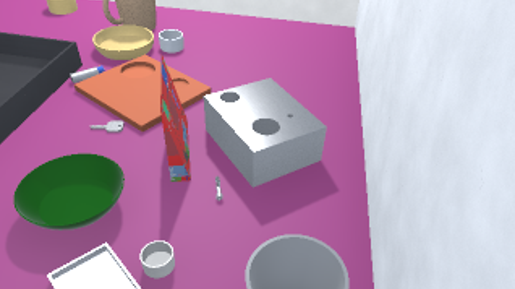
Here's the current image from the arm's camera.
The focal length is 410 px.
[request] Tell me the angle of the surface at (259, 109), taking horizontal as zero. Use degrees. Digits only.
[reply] 1
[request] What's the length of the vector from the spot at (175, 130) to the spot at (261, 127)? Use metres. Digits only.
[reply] 0.11
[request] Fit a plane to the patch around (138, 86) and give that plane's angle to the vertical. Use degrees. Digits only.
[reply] 87
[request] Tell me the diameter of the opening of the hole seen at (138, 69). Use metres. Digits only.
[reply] 0.05
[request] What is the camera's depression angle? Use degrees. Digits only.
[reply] 39
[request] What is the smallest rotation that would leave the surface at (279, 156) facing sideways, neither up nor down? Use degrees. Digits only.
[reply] 0
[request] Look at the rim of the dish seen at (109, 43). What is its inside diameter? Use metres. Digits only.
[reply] 0.10
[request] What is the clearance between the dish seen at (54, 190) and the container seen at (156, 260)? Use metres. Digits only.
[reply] 0.06
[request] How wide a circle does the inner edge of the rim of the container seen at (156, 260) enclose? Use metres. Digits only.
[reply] 0.03
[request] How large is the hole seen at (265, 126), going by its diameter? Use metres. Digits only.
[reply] 0.03
